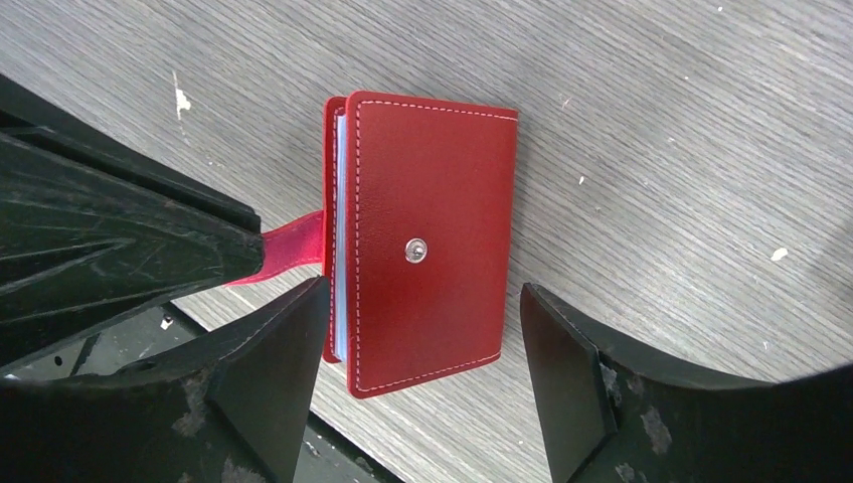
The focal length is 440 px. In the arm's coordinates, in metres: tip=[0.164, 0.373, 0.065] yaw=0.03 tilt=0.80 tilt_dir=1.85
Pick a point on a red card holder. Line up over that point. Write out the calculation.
Red card holder: pixel (427, 253)
Going straight down, the gripper lands at: (426, 286)
Offset right in the picture ≈ 0.000 m
Offset up in the picture ≈ 0.012 m
Picture right, in the arm's axes = (cos(yaw), sin(yaw)) = (cos(0.03), sin(0.03)) = (1.000, 0.030)
Picture up, in the arm's axes = (-sin(yaw), cos(yaw)) = (-0.030, 1.000)
Move = offset right × picture right + offset up × picture up = 0.000 × (1.000, 0.030) + 0.012 × (-0.030, 1.000) = (0.000, 0.012) m
Goal = tip + move = (0.164, 0.373) + (0.000, 0.012) = (0.164, 0.385) m
Length of the move = √(0.000² + 0.012²) = 0.012 m
Lined up to begin with (within 0.02 m)? 0.012 < 0.02, so yes
